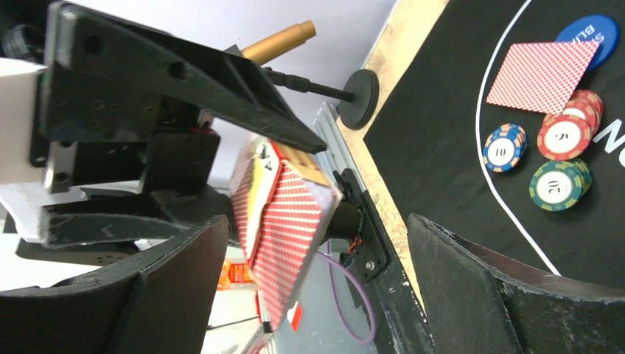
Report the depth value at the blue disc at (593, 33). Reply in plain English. It's 10.5 in away.
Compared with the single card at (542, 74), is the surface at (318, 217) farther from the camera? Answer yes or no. no
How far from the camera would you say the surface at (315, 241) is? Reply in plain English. Somewhere near 4.9 in.
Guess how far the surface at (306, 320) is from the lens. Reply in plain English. Looks like 26.4 in.
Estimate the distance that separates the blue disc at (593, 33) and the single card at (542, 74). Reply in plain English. Around 1.8 in, point to point.
